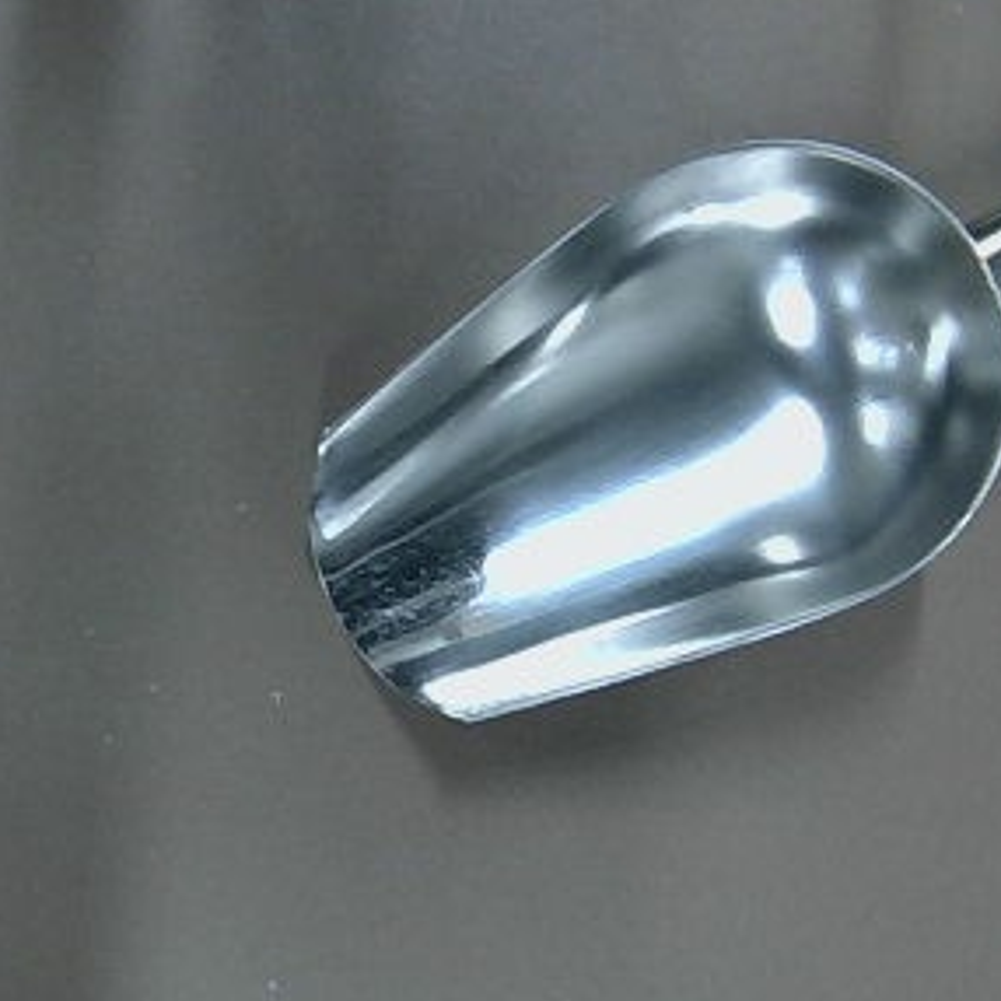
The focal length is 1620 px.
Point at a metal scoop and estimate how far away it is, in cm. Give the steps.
Position in the image: (670, 435)
Opposite edges: (806, 145), (941, 550)
Size in pixels = sqrt((941 - 806)^2 + (550 - 145)^2) = 427 px
Actual size ≈ 8.6 cm
Distance from the camera = focal length * actual size / size in pixels = 1620 * 8.6 / 427 = 32.6 cm
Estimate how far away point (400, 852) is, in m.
0.35
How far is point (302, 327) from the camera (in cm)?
36.5
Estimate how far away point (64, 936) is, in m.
0.35
